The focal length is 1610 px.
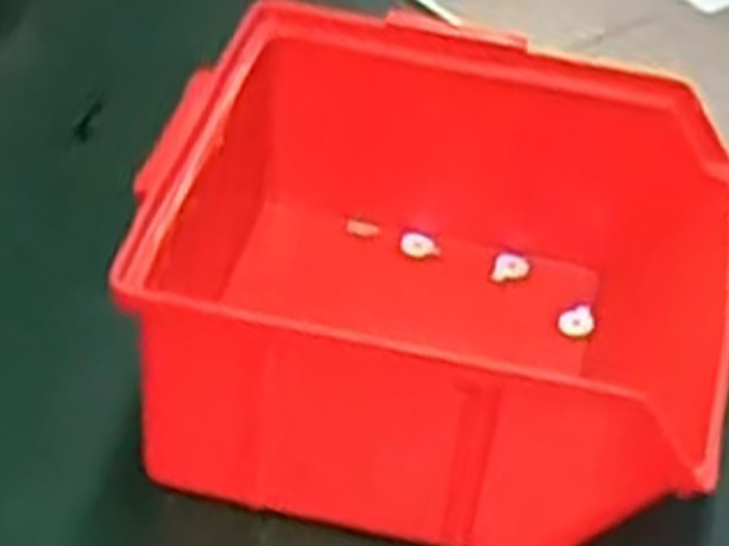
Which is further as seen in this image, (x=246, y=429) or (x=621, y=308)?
(x=621, y=308)

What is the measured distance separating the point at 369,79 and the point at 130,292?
11.6cm

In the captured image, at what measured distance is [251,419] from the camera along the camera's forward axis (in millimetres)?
351

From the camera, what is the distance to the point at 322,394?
33.9cm

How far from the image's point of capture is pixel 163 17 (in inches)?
20.22

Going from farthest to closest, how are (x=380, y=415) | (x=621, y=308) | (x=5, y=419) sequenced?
1. (x=621, y=308)
2. (x=5, y=419)
3. (x=380, y=415)

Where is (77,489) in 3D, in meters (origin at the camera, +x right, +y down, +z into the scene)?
(-0.067, 0.051, 0.375)

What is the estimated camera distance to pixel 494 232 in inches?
17.46

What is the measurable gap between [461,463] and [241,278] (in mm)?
127

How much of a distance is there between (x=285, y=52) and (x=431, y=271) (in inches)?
2.88

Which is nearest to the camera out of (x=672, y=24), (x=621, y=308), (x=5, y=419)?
(x=5, y=419)

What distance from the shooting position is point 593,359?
43.0 cm

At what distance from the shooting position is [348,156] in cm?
43.7

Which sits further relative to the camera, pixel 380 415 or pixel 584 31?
pixel 584 31

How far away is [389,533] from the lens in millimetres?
369

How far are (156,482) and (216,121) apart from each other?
0.282 feet

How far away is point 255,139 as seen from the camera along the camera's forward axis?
41.9cm

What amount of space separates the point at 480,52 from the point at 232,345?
118mm

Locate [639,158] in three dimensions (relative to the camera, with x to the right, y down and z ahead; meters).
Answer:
(0.072, -0.030, 0.419)

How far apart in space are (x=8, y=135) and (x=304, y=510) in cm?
16.6

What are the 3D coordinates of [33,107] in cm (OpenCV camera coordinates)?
(-9.9, -4.9, 48.0)

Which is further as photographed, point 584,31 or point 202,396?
point 584,31

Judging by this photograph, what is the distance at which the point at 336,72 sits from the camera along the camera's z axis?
42.1 centimetres
